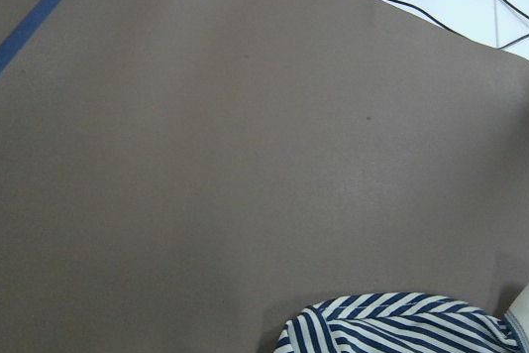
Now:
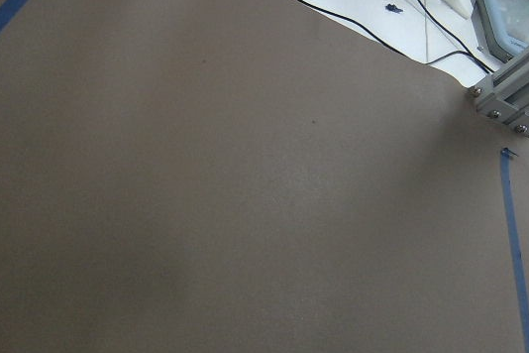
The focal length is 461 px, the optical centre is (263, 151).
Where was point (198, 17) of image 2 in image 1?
[240, 8]
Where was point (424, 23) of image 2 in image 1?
[493, 4]
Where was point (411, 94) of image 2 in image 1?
[481, 83]
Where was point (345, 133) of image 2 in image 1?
[405, 130]
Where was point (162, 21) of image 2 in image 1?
[201, 14]
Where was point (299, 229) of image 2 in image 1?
[353, 240]
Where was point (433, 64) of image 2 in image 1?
[506, 49]
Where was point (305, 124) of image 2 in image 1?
[359, 121]
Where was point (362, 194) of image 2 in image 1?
[425, 199]
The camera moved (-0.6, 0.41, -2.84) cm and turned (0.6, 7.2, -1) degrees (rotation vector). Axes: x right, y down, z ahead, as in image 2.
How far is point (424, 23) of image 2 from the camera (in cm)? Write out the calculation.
In image 1: (493, 4)
Lens distortion: small
Without the rotation = (493, 4) rotated by (-0.6, -7.2, 1) degrees = (426, 20)
Parallax in y = 20 - 23 = -3 px, too small to triangulate
Depth by eye ~ 69.3 cm
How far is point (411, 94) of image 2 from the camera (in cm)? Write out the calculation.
In image 1: (481, 83)
Lens distortion: small
Without the rotation = (481, 83) rotated by (-0.6, -7.2, 1) degrees = (415, 94)
Parallax in x = 415 - 411 = 4 px, too small to triangulate
Depth by eye ~ 40.7 cm
